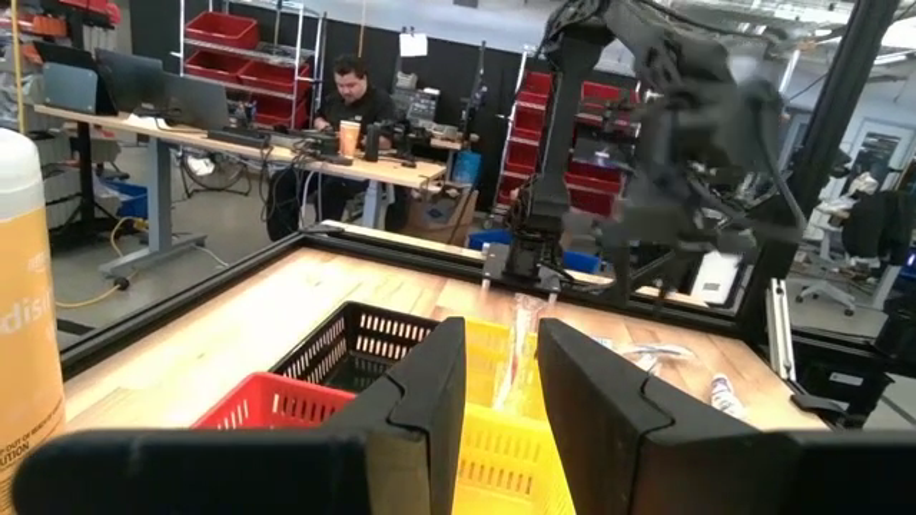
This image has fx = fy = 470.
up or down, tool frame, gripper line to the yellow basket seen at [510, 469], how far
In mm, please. 200 millimeters down in the wrist view.
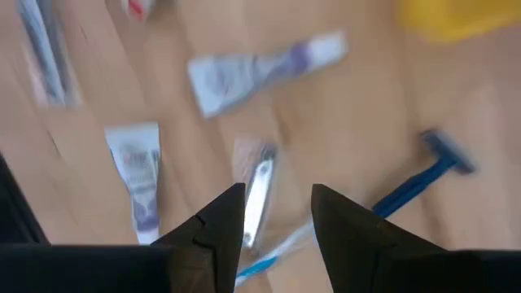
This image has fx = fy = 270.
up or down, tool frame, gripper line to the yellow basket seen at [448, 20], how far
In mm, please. 68 millimeters up in the wrist view.
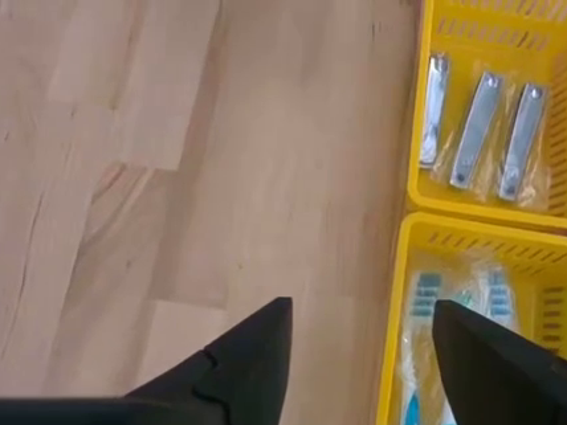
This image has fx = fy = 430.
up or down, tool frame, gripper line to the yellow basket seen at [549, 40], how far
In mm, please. 81 millimeters up in the wrist view.
